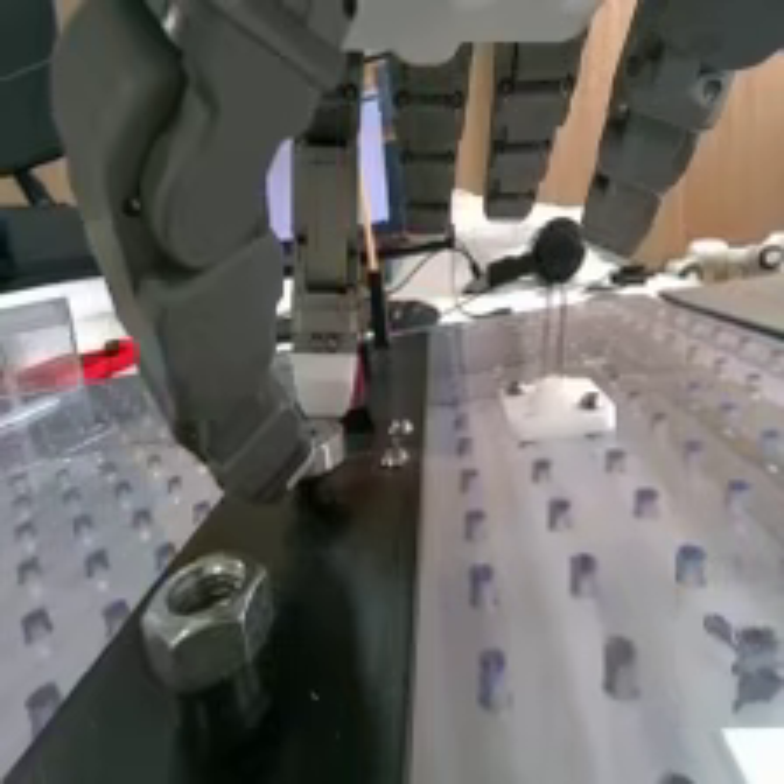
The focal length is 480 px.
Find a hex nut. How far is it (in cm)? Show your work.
Pixel: (211, 617)
Edges: (183, 568), (233, 668)
Size in pixels = sqrt((233 - 183)^2 + (668 - 568)^2) = 112 px
True size ≈ 1.9 cm
Depth = focal length * true size / size in pixels = 480 * 1.9 / 112 = 8.1 cm
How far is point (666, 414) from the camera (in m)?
0.182
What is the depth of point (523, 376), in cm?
25.1
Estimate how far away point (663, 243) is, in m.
2.323
